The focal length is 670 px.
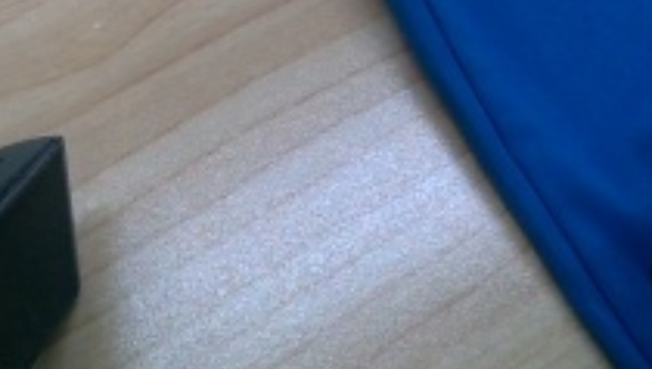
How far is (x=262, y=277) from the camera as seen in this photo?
0.101 m

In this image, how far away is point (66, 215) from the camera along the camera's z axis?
0.282ft

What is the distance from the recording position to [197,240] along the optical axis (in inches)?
4.07

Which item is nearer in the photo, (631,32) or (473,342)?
(473,342)

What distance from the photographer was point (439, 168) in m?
0.109

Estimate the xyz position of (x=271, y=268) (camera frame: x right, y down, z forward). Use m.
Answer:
(-0.008, 0.012, 0.102)

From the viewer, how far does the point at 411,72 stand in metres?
0.116

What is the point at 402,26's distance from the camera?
0.119m

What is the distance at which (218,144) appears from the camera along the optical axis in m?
0.110

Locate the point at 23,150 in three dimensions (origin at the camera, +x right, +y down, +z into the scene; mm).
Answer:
(-38, -4, 82)

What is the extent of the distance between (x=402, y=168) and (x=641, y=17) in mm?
55

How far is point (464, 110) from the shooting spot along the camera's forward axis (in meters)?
0.112

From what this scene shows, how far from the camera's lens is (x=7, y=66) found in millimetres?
114

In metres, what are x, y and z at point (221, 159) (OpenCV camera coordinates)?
(-0.017, -0.004, 0.109)

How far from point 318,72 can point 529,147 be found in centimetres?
3.7

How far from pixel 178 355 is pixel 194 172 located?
0.093 ft

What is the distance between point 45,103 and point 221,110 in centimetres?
3.0

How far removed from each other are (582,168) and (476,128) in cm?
1.8

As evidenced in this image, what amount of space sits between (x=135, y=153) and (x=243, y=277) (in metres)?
0.028
